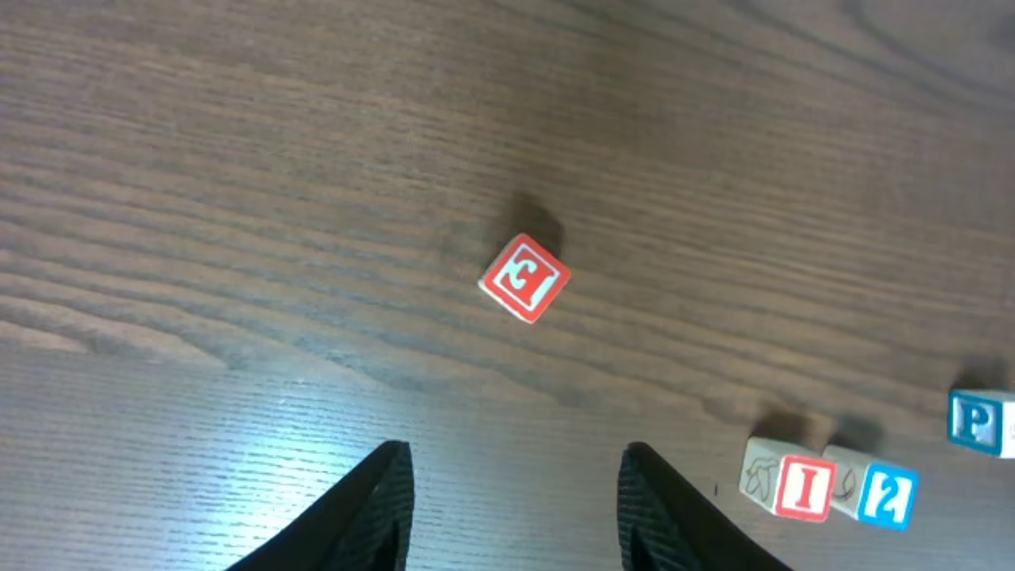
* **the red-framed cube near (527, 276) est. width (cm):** 3.0
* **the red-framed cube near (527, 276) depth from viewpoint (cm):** 23.0
